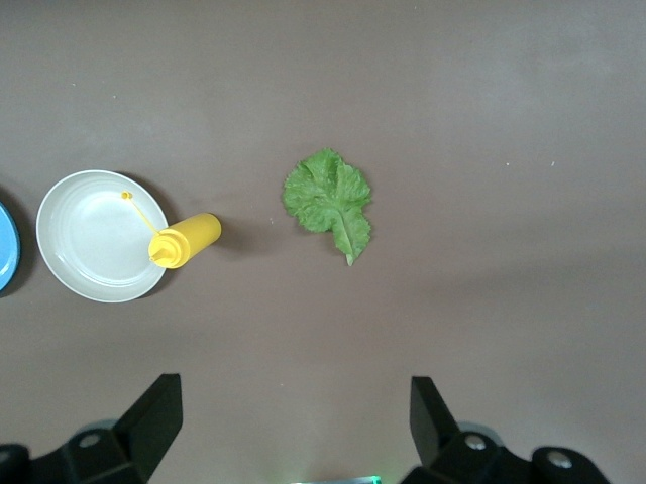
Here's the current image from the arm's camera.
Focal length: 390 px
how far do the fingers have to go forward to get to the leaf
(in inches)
16.0 in.

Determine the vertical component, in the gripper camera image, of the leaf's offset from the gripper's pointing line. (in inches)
Up by 3.3 in.

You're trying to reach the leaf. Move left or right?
Right.

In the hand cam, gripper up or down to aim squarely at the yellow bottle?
Up.

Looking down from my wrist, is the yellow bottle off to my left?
Yes.

